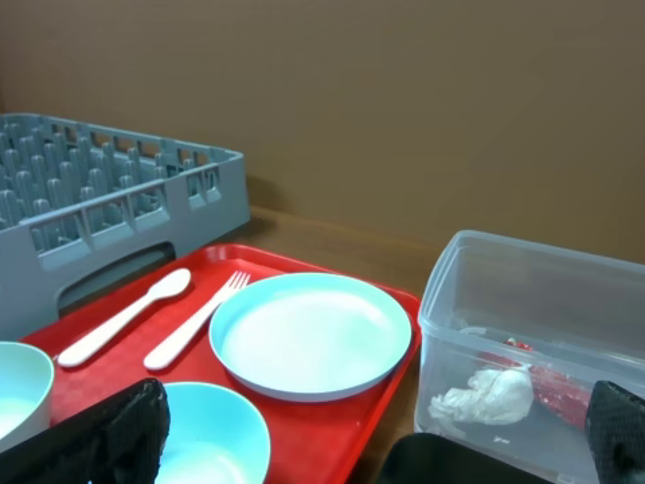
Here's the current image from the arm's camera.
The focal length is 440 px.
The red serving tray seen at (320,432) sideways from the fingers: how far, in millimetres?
42mm left.
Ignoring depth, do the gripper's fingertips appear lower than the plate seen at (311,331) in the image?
Yes.
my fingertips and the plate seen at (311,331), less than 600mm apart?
Yes.
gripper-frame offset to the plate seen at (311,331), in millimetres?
66mm left; 183mm down; 274mm forward.
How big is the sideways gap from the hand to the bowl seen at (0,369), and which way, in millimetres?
266mm left.
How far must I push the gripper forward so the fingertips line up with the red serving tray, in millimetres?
About 158mm.
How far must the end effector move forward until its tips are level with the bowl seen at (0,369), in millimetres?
About 165mm.
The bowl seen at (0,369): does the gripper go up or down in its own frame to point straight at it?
Down.
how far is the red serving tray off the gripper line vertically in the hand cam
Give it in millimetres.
188mm down.
